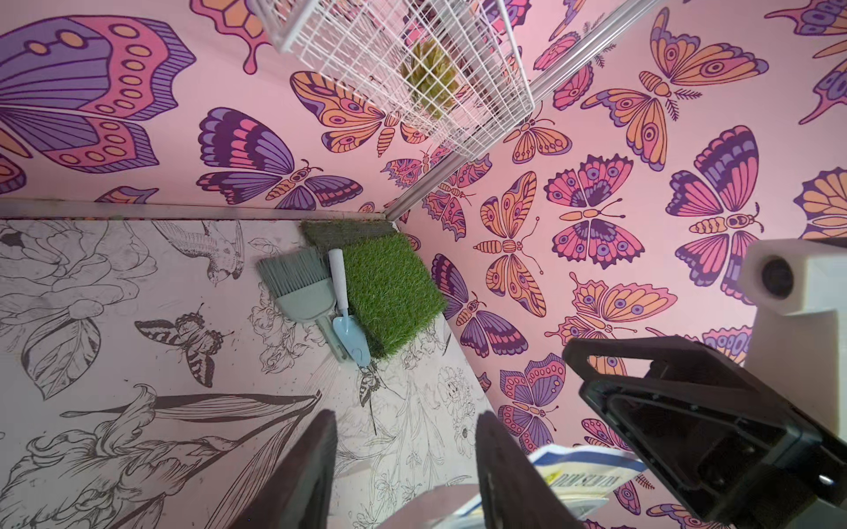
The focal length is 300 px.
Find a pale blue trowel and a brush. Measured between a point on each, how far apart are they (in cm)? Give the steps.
Pale blue trowel: pixel (348, 329), depth: about 51.7 cm
Brush: pixel (295, 274), depth: about 48.7 cm
Difference in the image plane: about 12.1 cm
Depth difference = 51.7 - 48.7 = 3.0 cm
Distance = sqrt(difference in the image plane^2 + depth difference^2) = sqrt(12.1^2 + 3.0^2) = 12.5 cm
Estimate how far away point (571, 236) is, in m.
0.69
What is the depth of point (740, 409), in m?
0.14
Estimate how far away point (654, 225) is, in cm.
61.8
